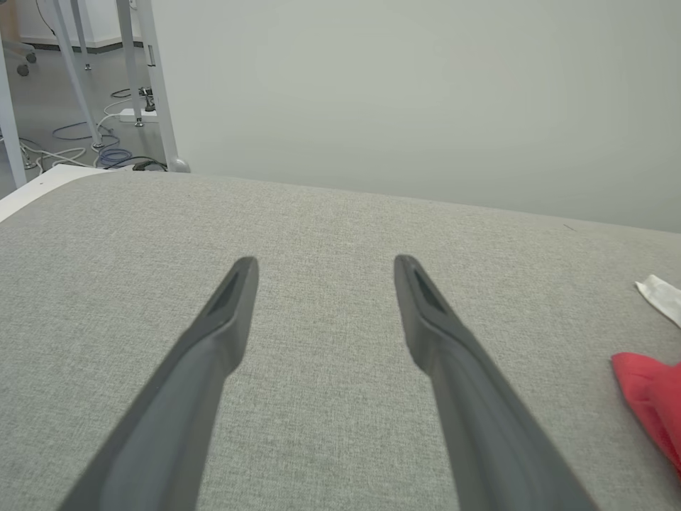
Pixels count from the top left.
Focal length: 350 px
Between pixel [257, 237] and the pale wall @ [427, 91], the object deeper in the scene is the pale wall @ [427, 91].
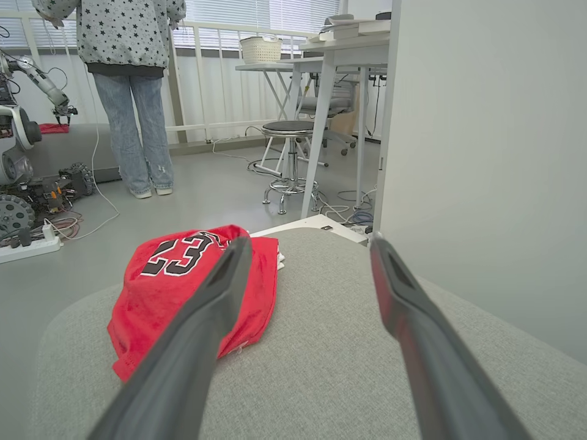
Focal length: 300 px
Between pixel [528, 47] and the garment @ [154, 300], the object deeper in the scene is pixel [528, 47].
